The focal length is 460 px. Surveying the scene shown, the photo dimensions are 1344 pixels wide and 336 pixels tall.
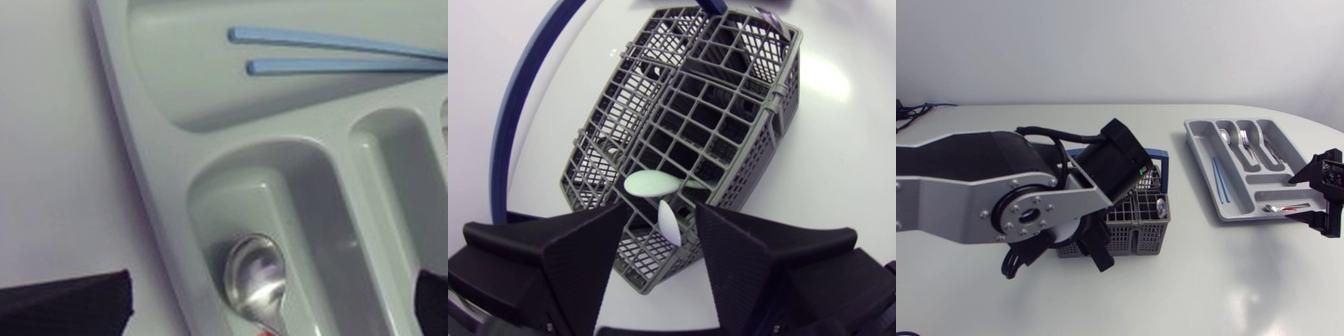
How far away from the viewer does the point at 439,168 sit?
180mm

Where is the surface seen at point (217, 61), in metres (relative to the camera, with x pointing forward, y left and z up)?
(0.205, 0.003, 0.048)

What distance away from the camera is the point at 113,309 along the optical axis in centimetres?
9.2

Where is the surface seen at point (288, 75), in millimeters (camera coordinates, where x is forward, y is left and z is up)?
(215, -30, 45)

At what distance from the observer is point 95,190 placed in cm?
17.5

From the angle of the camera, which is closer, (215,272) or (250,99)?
(215,272)

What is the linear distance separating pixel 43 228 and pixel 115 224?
0.029 metres

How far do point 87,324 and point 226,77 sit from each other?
0.145 m

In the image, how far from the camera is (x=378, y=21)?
0.817 feet

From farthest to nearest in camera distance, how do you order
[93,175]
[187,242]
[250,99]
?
1. [250,99]
2. [93,175]
3. [187,242]

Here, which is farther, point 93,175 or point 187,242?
point 93,175

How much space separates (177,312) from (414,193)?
116 mm

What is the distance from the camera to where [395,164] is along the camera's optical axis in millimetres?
199

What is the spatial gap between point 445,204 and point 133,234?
5.18 inches

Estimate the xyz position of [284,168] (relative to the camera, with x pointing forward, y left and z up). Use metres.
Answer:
(0.182, -0.024, 0.000)

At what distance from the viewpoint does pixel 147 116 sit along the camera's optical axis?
0.507 ft

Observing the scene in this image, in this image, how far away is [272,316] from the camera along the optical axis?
0.177 m

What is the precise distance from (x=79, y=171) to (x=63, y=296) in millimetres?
109

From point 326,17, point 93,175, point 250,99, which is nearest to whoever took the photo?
point 93,175

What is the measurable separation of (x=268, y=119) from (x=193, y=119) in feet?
0.138

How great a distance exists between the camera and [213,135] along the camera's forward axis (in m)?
0.158

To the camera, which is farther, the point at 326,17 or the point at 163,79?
the point at 326,17

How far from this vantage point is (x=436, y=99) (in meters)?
0.187
